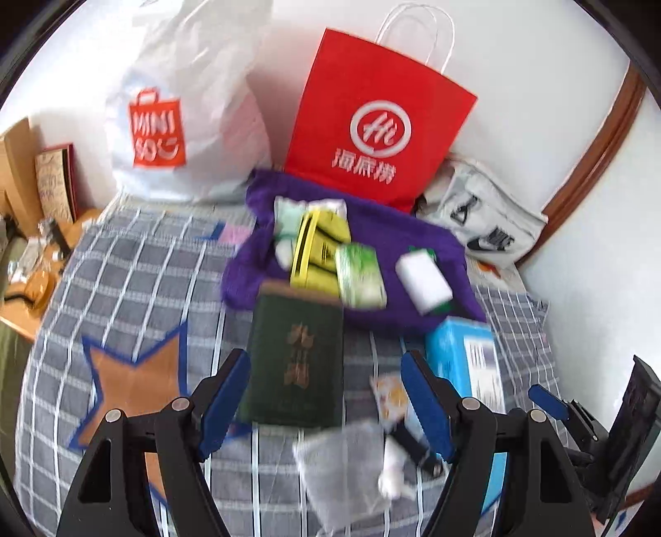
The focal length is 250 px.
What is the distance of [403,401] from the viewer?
0.25 meters

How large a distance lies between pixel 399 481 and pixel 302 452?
105mm

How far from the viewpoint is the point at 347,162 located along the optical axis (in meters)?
0.34

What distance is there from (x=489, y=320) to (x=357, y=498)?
14.05 inches

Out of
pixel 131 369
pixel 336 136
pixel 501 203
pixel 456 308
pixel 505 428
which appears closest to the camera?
pixel 505 428

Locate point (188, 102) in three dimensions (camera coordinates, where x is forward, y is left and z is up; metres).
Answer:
(0.175, 0.138, 0.185)

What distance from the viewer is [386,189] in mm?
378

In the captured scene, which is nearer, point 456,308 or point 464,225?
point 456,308

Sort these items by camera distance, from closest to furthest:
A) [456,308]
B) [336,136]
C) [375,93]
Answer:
[375,93] < [336,136] < [456,308]

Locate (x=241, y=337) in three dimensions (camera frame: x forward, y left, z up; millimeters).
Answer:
(242, 86, -51)

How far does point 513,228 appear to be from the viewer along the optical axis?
16.29 inches

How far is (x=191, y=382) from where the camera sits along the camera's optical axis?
0.20 metres

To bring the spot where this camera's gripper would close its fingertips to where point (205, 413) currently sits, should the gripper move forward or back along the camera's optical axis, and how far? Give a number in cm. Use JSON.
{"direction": "back", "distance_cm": 6.4}

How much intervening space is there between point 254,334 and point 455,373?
0.687ft

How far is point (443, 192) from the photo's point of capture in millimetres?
403

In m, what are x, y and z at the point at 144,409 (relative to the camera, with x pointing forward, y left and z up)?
(0.168, 0.166, -0.112)

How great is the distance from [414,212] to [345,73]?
30.0cm

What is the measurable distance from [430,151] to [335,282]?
24.7cm

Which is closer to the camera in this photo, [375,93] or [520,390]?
[375,93]

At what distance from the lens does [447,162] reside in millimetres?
375

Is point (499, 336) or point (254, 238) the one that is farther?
point (499, 336)

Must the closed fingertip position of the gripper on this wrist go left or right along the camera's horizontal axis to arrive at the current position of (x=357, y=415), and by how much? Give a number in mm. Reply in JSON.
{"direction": "right", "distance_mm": 31}

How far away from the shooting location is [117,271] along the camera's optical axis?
0.23 metres

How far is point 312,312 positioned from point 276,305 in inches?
1.26

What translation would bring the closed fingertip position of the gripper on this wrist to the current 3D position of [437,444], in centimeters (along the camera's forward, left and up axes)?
(-6.3, -3.8, -1.8)

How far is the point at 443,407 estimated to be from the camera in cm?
7.1

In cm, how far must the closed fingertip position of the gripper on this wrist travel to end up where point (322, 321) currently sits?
8.4
